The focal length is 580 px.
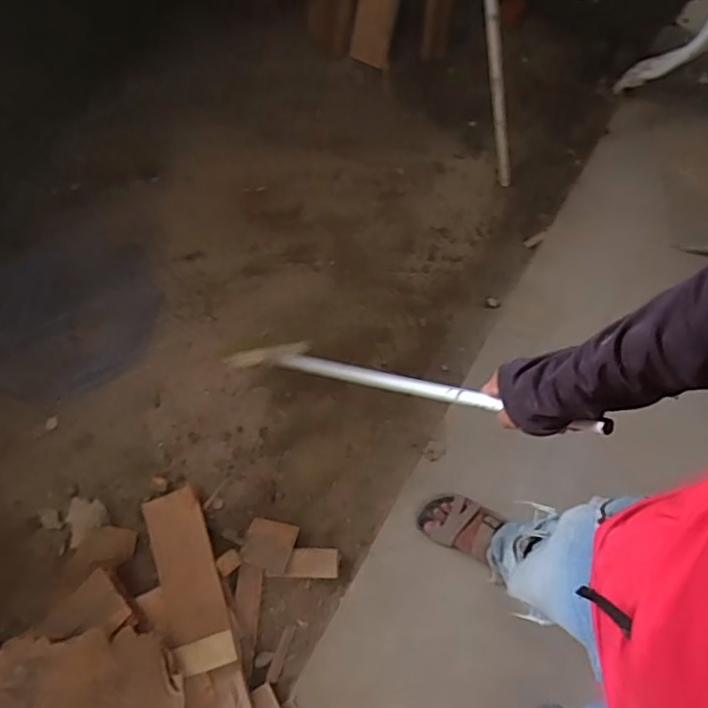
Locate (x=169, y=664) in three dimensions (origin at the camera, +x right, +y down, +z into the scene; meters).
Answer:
(-0.350, 0.590, 1.097)

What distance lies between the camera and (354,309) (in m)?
1.427

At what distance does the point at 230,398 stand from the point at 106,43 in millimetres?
1009

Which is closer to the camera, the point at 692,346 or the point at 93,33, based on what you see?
the point at 692,346

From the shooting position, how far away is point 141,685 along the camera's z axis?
1091 millimetres

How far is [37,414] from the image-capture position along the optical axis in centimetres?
133.1

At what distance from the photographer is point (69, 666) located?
1.089 metres

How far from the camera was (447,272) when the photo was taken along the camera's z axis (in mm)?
1449

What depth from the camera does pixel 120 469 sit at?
1.322 metres

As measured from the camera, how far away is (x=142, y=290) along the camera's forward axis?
1426mm

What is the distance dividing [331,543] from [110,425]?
0.577 metres

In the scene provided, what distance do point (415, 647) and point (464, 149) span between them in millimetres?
1208

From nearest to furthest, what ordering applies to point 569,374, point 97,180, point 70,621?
point 569,374
point 70,621
point 97,180

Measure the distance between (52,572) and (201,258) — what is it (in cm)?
78.0

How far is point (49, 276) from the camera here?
4.626 ft

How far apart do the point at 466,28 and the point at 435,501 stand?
45.99 inches

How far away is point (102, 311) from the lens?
1.395 m

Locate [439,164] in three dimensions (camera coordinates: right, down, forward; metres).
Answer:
(0.226, -0.500, 1.523)

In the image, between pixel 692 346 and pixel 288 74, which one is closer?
pixel 692 346

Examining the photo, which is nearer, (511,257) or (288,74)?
(511,257)

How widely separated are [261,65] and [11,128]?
2.311 ft

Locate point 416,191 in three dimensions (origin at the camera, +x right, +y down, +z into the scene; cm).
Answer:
(16.4, -42.4, 151.1)

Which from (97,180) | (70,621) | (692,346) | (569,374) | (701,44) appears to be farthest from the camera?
(97,180)
